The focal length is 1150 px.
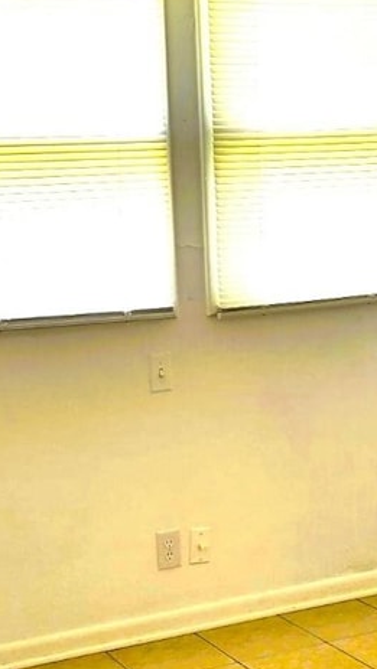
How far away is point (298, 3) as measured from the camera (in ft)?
12.0

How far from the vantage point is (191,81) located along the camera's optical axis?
3.52 meters

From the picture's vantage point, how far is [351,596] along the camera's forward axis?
155 inches

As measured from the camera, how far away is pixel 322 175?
371 cm

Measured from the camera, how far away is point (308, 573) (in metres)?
3.86

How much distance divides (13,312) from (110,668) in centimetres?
111

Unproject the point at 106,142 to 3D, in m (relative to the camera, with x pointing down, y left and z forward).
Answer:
(-0.55, 0.24, 3.39)

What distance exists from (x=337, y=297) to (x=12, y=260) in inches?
43.2

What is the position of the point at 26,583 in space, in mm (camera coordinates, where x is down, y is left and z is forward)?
(754, 489, 3415)

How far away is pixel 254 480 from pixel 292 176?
98 cm

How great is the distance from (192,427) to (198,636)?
2.23 ft

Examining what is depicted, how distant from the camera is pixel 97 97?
338 cm

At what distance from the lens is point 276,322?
12.2 feet

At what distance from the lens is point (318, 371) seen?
3805 millimetres

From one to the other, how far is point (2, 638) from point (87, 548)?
14.7 inches

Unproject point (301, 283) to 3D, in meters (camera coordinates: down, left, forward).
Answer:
(-0.16, -0.36, 3.71)

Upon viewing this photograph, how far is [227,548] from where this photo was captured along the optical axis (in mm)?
3715

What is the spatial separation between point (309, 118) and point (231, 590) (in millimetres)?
1531
